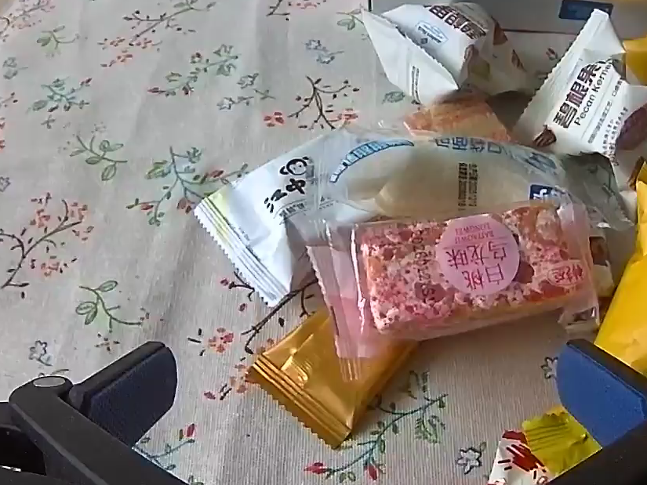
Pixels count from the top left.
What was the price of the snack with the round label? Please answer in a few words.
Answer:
The photo cannot show that.
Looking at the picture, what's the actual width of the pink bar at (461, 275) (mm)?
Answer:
36 millimetres
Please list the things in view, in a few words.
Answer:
Wrapped snacks, a floral tablecloth, gripper fingers.
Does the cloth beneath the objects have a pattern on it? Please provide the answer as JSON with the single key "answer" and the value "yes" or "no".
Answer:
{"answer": "yes"}
